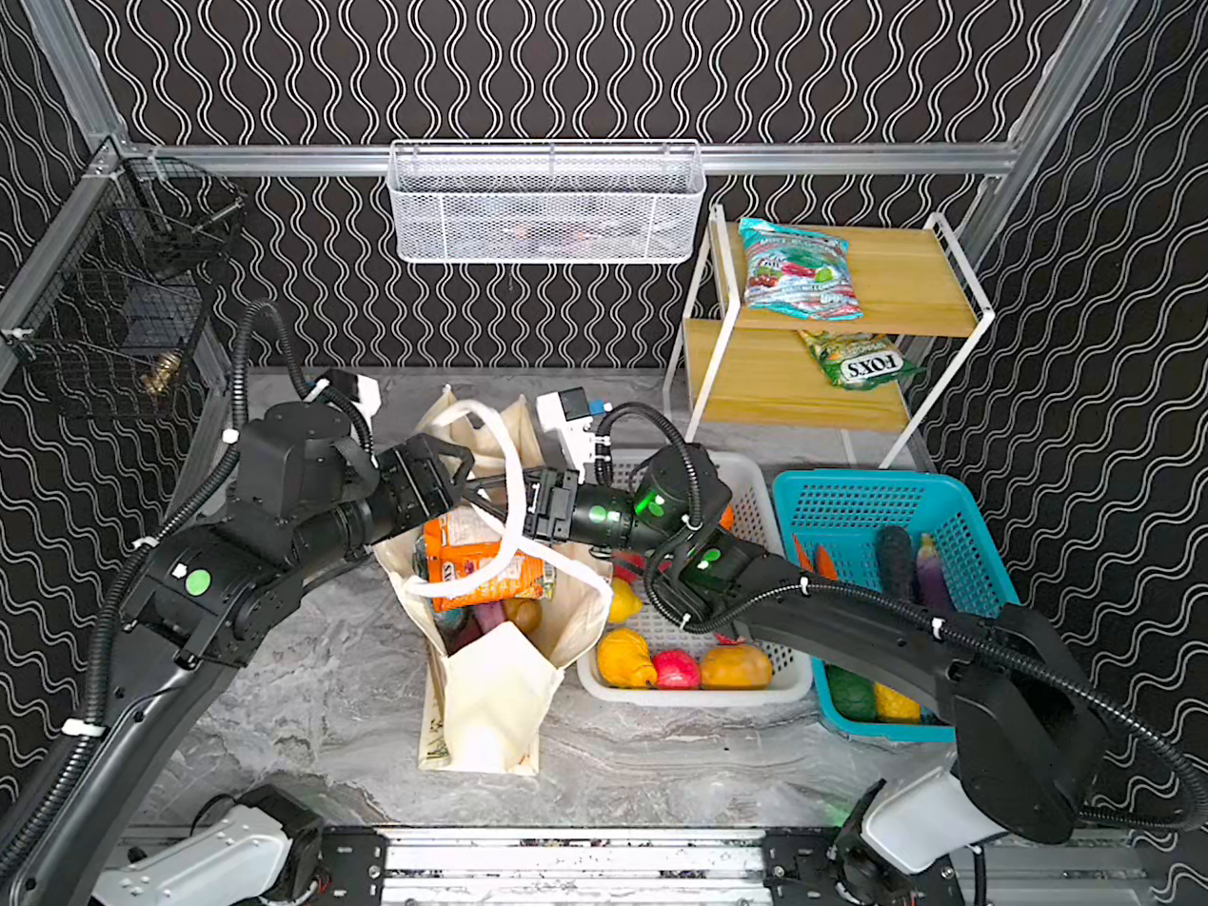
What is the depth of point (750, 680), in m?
0.838
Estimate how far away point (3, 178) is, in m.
0.752
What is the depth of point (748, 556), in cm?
61.5
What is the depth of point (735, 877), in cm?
76.6
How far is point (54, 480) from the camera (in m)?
0.844
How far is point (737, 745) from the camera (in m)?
0.847
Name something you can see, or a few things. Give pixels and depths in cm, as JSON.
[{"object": "brown potato", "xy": [526, 612], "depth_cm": 85.7}, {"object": "aluminium base rail", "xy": [601, 874], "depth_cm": 77.1}, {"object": "yellow orange mango", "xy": [722, 666], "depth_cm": 84.3}, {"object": "dark green cucumber", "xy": [895, 541], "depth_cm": 97.6}, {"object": "green red snack bag", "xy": [802, 274], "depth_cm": 82.0}, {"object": "purple eggplant", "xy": [929, 562], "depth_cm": 95.7}]
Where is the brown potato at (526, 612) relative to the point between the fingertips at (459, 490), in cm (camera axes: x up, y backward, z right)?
-15.9, -19.7, 6.4
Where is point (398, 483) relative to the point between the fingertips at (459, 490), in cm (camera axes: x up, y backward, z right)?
1.1, 10.0, -3.9
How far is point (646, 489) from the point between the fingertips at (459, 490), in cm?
17.9
